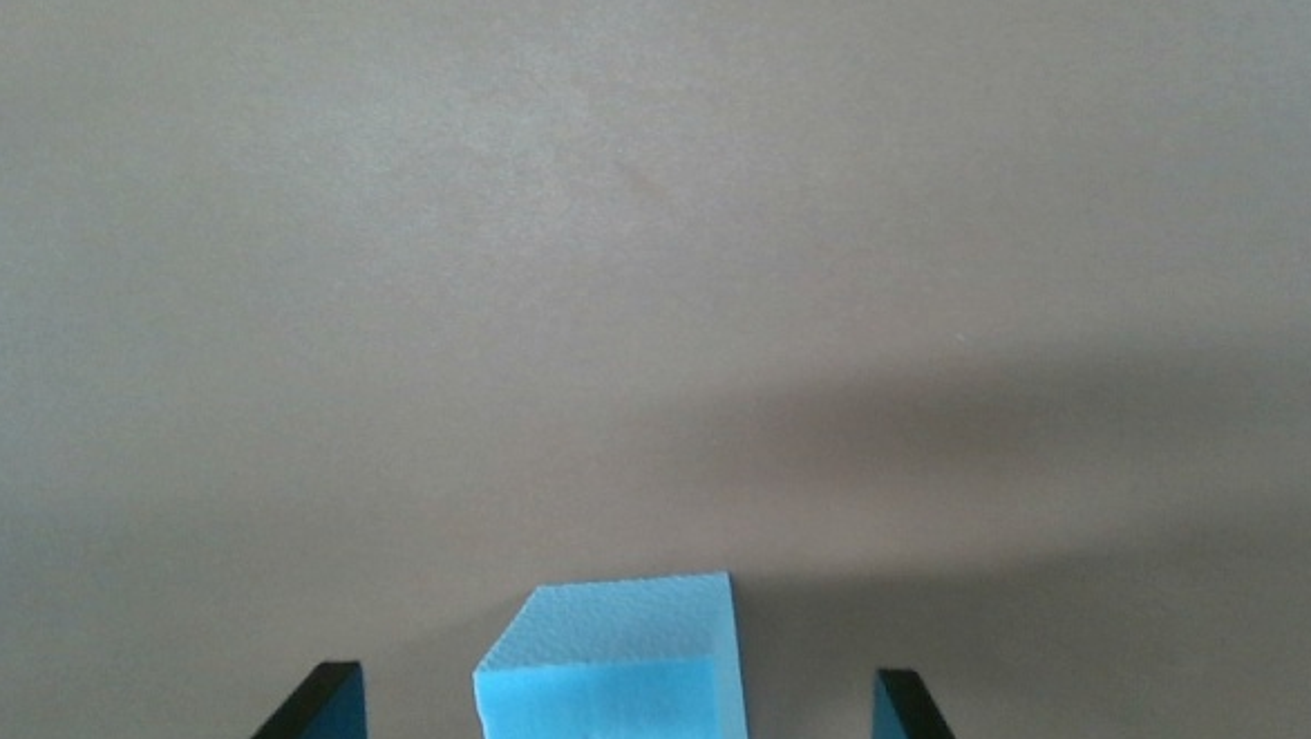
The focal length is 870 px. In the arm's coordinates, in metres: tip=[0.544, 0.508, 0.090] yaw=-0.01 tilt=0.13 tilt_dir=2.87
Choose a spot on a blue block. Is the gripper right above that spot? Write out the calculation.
Blue block: pixel (616, 737)
Going straight down, the gripper lands at: (684, 546)
Gap right in the picture ~ -0.009 m
Gap up in the picture ~ -0.027 m
Picture right, in the arm's axes = (cos(yaw), sin(yaw)) = (cos(-0.01), sin(-0.01)) = (1.000, -0.010)
Picture up, in the arm's axes = (-sin(yaw), cos(yaw)) = (0.010, 1.000)
Move = gap right * picture right + gap up * picture up = -0.009 * (1.000, -0.010) + (-0.027) * (0.010, 1.000) = (-0.009, -0.027) m
Goal = tip + move = (0.544, 0.508) + (-0.009, -0.027) = (0.535, 0.481) m
Length of the move = sqrt((-0.009)**2 + (-0.027)**2) = 0.028 m
Lined up (within 0.02 m)? 0.028 >= 0.02, so no
